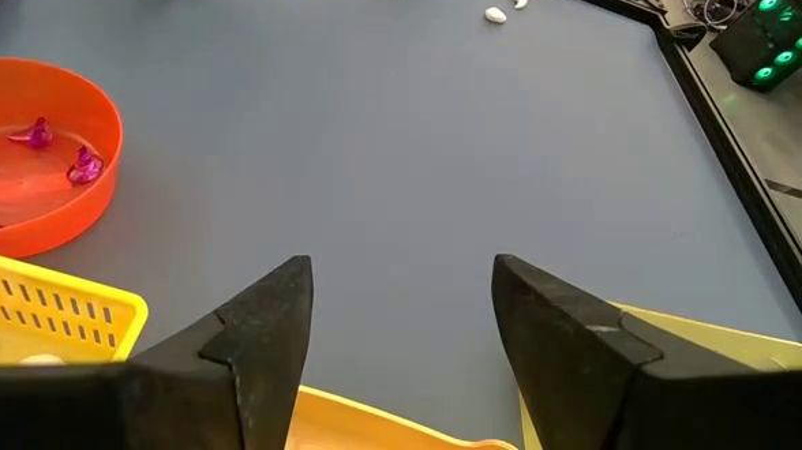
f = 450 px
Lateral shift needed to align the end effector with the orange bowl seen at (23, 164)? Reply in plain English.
The left/right gap between the gripper fingers and the orange bowl seen at (23, 164) measures 21.6 cm to the left.
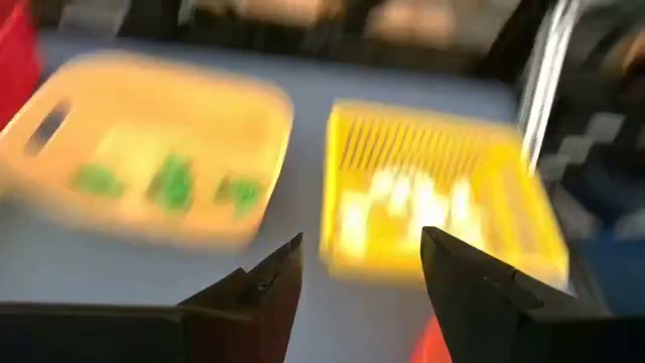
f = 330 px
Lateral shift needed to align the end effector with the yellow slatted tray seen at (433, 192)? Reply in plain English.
The left/right gap between the gripper fingers and the yellow slatted tray seen at (433, 192) measures 8.3 cm to the right.
